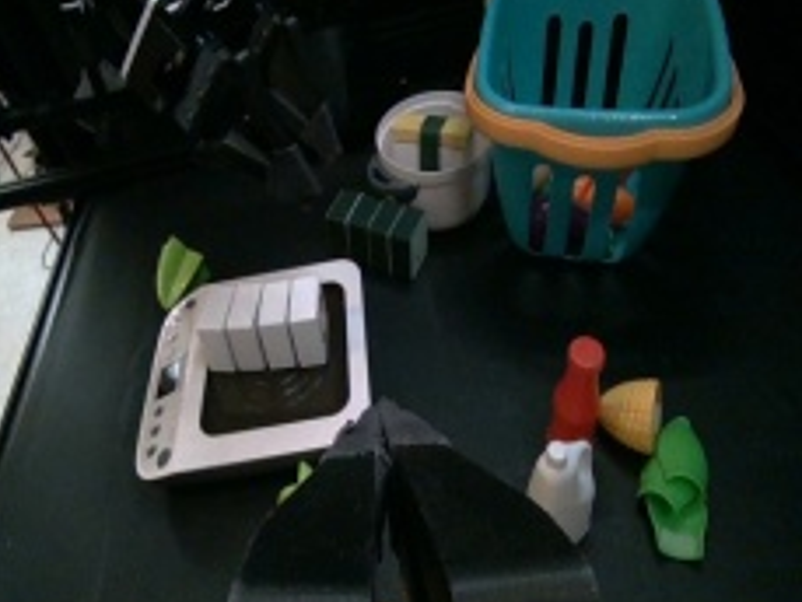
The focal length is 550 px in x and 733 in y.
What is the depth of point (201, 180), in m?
0.72
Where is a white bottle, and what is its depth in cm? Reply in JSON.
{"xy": [562, 481], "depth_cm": 32.5}
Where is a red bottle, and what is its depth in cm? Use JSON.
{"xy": [576, 397], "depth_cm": 36.2}
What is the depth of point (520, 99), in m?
0.62
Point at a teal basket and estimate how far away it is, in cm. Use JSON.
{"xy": [597, 71], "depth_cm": 60.3}
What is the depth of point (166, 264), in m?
0.55
